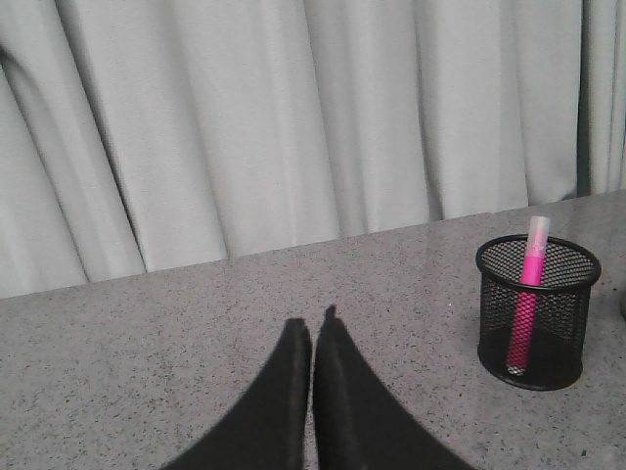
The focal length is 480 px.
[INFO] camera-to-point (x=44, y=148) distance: 565 millimeters
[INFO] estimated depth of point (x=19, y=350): 507 millimeters
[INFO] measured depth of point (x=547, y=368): 382 millimeters
